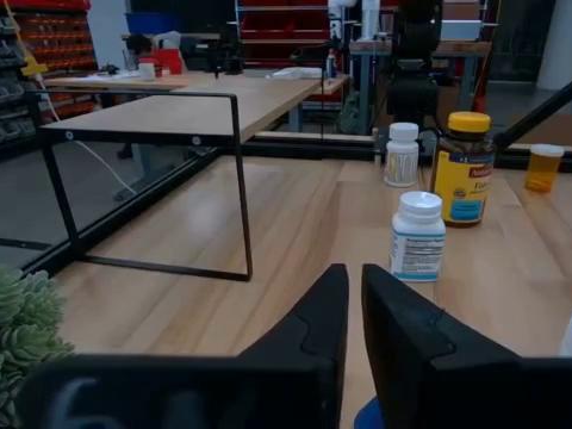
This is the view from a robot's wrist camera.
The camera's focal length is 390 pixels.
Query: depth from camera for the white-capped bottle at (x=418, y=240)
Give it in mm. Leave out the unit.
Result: 364
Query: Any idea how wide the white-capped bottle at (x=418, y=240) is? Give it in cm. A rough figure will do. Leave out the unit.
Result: 5
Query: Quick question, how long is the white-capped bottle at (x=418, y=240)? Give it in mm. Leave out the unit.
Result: 90
